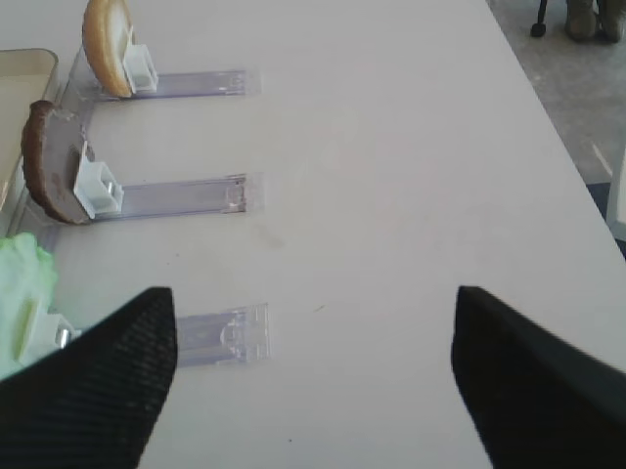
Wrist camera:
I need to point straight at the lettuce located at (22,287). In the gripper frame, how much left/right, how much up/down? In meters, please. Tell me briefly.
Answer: Shift 0.171 m left and 0.073 m down.
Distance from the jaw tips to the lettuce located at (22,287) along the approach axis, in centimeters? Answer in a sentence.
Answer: Along where the gripper points, the separation between its tips and the lettuce located at (22,287) is 14.4 cm.
